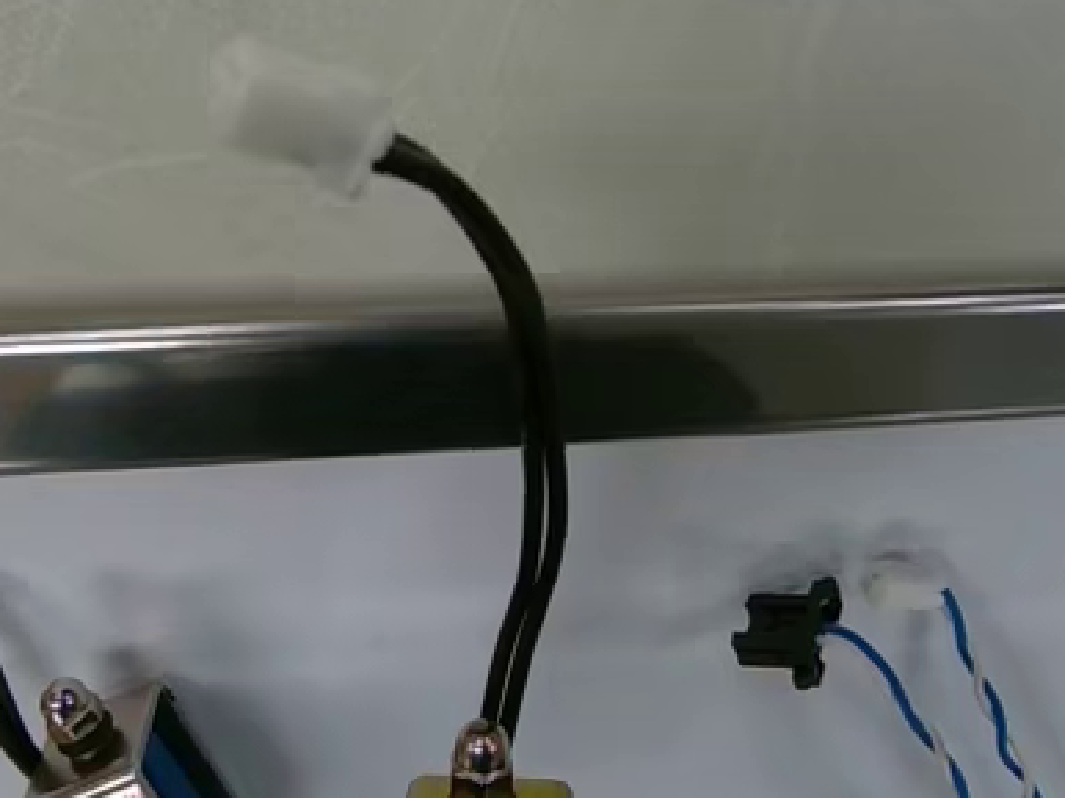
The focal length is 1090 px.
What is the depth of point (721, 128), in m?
0.11
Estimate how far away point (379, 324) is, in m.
0.08
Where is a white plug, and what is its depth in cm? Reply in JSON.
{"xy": [335, 125], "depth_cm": 11.0}
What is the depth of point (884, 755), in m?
0.14
